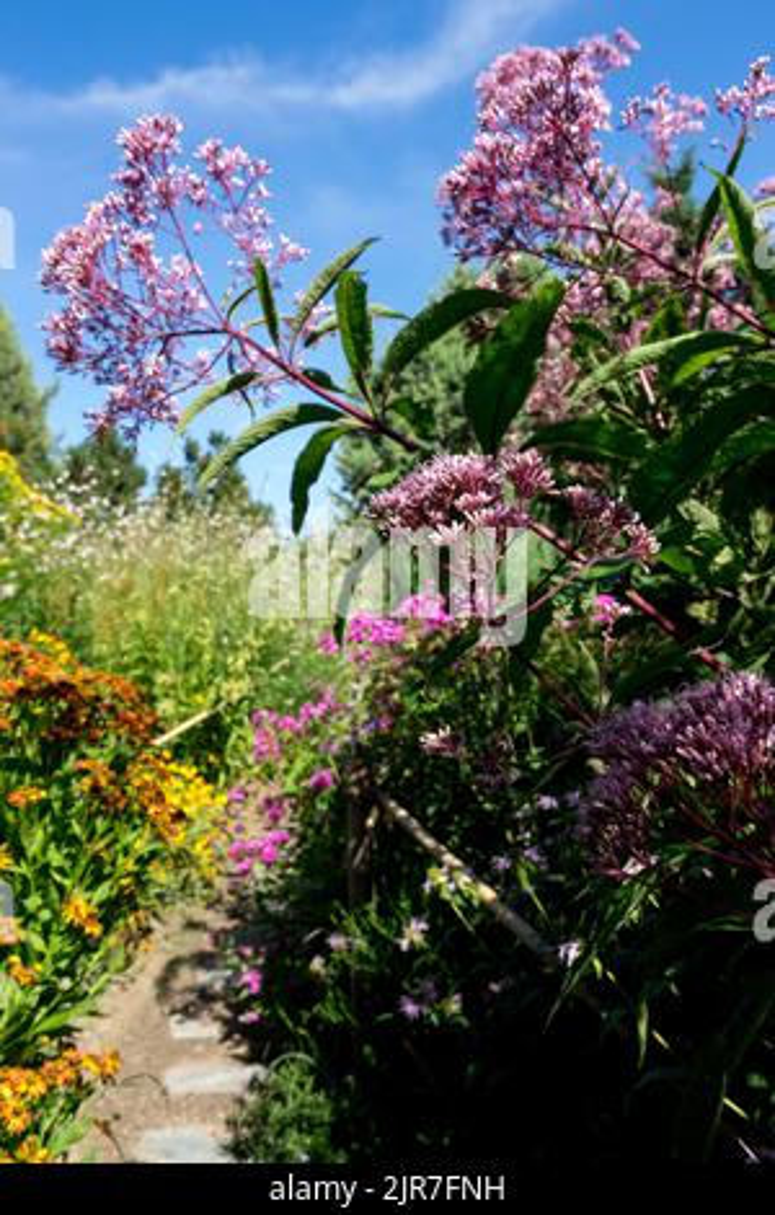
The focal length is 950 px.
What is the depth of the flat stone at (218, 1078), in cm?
323.2
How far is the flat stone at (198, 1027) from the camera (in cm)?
354.9
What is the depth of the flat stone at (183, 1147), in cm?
288.9
